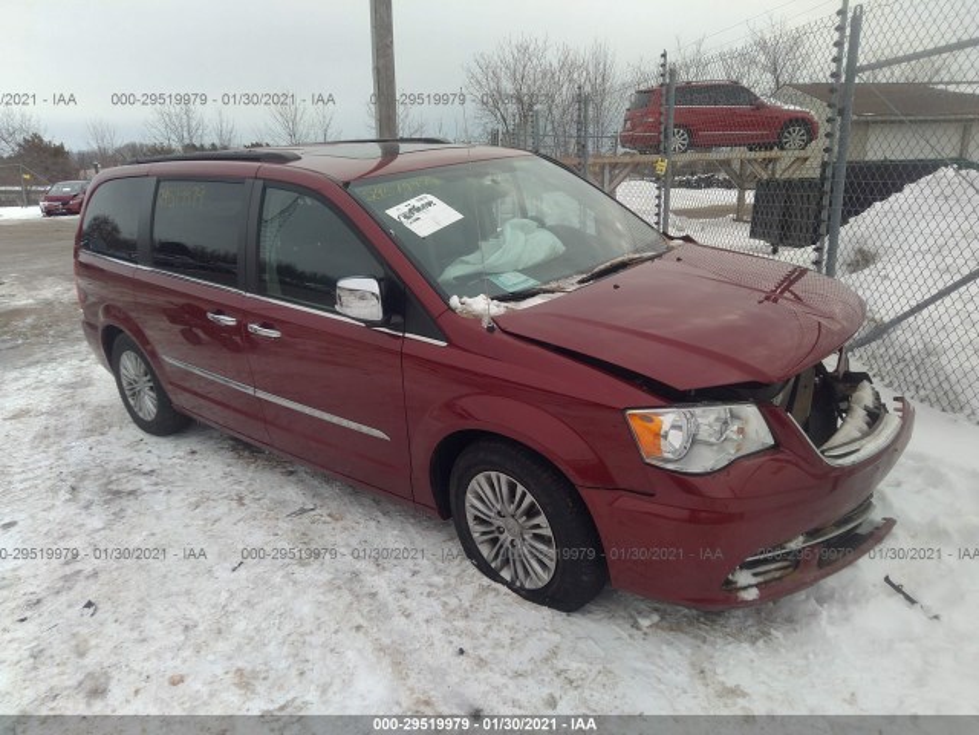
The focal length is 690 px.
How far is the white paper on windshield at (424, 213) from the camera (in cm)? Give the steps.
Endpoints: (385, 210), (463, 217)
Real span ≈ 35.5 cm
Span in pixels = √((463 - 385)² + (217 - 210)²) = 78 px
Depth = focal length × real span / span in pixels = 690 × 35.5 / 78 = 314.0 cm
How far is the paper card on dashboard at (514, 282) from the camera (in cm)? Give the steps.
Endpoints: (491, 286), (535, 279)
Real span ≈ 19.9 cm
Span in pixels = √((535 - 491)² + (286 - 279)²) = 45 px
Depth = focal length × real span / span in pixels = 690 × 19.9 / 45 = 305.1 cm
